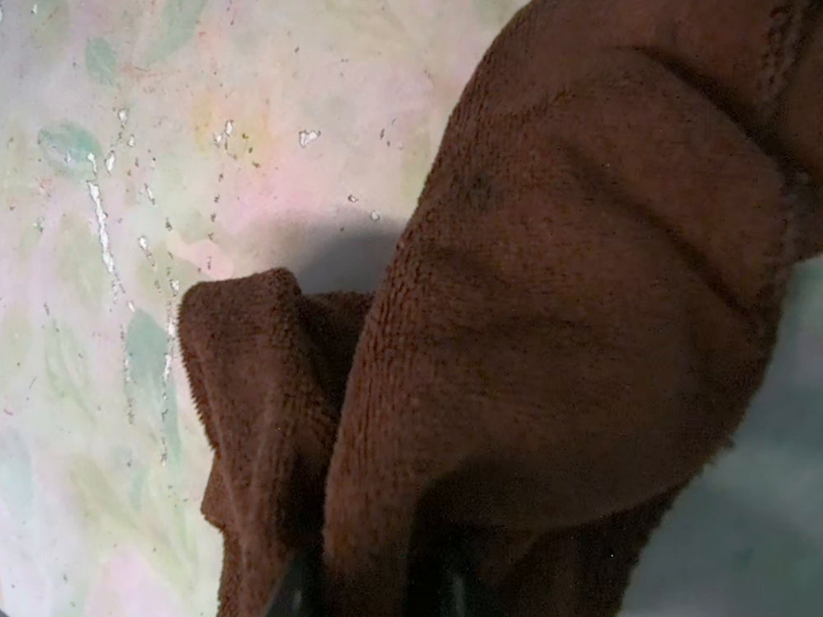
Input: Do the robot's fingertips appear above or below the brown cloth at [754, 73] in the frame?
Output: below
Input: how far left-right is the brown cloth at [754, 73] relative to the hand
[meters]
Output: 0.071 meters right
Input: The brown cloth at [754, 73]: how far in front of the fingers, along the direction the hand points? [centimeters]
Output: 4.1 centimeters
